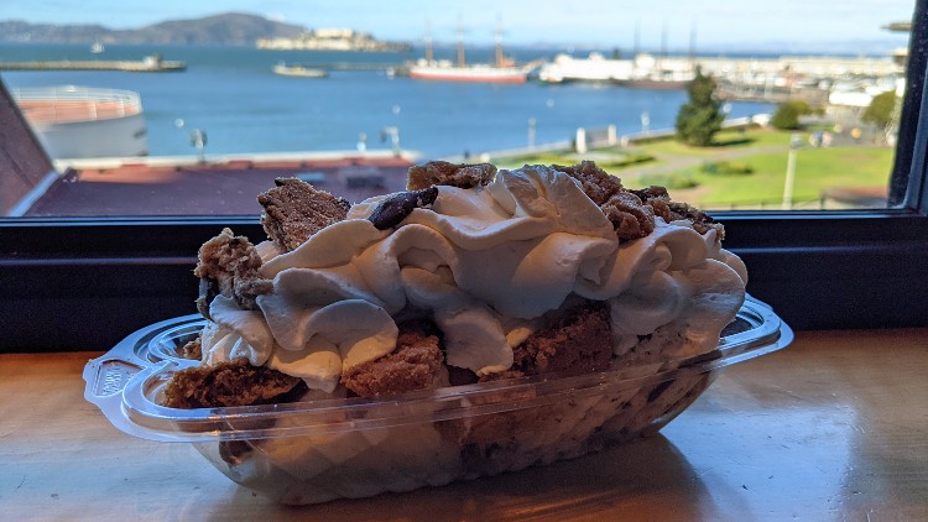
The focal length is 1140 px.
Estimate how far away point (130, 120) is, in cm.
48.8
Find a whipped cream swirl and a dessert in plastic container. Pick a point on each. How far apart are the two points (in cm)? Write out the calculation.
Whipped cream swirl: pixel (474, 281), depth ~ 33.9 cm
Dessert in plastic container: pixel (411, 421), depth ~ 32.9 cm
Gap across the image ~ 4.4 cm
Depth gap = 33.9 - 32.9 = 1.0 cm
Distance = sqrt(gap across the image**2 + depth gap**2) = sqrt(4.4**2 + 1.0**2) = 4.5 cm
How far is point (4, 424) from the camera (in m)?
0.400
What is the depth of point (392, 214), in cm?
34.0
